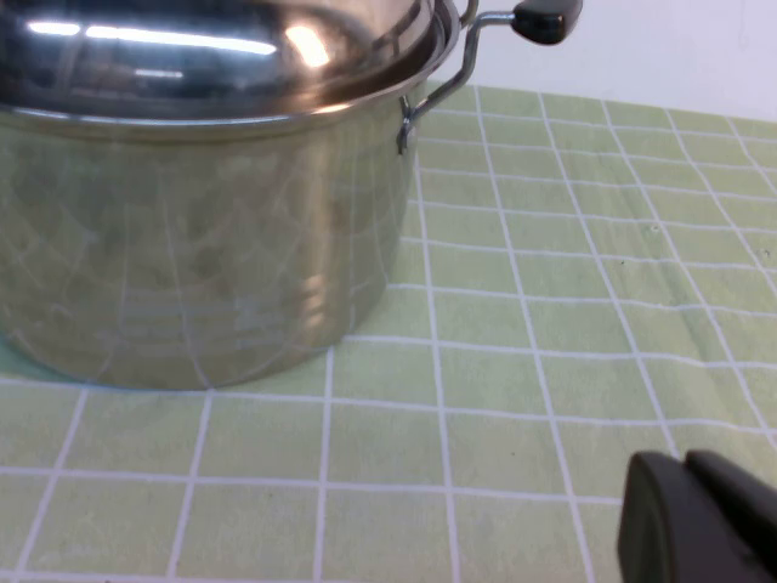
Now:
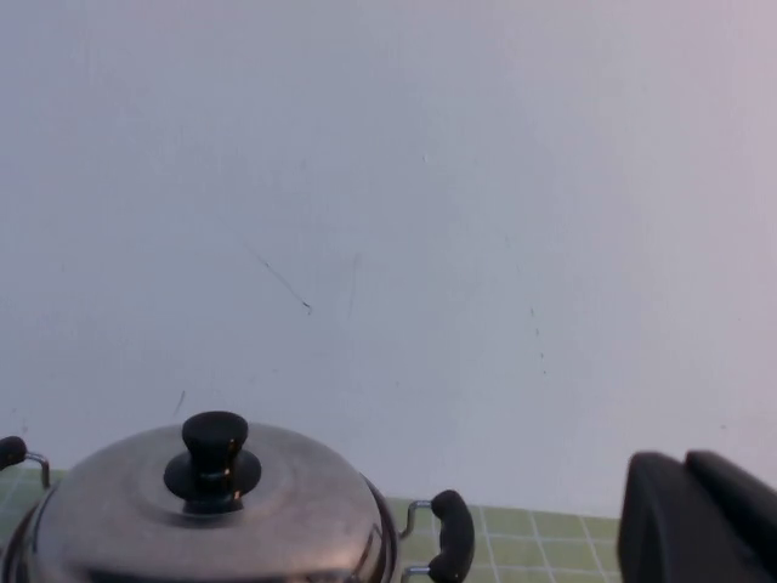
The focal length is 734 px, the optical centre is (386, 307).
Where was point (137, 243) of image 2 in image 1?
out of view
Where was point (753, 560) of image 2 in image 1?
on the gripper
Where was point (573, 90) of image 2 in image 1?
out of view
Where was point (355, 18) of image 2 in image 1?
out of view
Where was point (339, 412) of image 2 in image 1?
out of view
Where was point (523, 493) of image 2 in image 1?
[595, 80]
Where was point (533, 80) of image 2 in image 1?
out of view
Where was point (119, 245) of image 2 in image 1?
out of view
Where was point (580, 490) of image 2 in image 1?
[670, 76]
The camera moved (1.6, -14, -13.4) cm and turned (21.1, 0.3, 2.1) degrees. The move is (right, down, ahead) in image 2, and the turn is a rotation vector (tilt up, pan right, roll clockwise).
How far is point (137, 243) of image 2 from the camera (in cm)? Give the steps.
Same point in image 1: out of view, so can't triangulate
Estimated depth ≈ 61.2 cm
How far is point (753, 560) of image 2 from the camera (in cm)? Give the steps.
Same point in image 1: it moves with the camera, so can't triangulate
Estimated depth ≈ 8.6 cm
